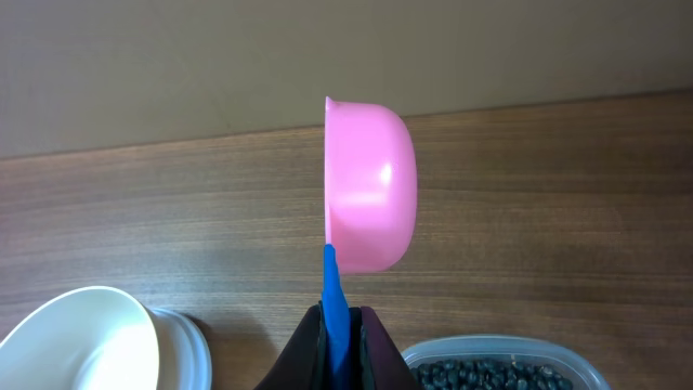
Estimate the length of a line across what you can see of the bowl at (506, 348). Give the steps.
Physical size ≈ 12.7 cm
Edges: (414, 345), (595, 369)
Size in the image = √((595 - 414)² + (369 - 345)²) = 183 px
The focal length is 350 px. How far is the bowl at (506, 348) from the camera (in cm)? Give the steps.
Depth = focal length × physical size / size in the image = 350 × 12.7 / 183 = 24.3 cm
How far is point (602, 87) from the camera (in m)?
0.425
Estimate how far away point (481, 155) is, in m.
0.429
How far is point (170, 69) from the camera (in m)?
0.418
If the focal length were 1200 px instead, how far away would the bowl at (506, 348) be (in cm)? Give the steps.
Depth = focal length × physical size / size in the image = 1200 × 12.7 / 183 = 83.3 cm
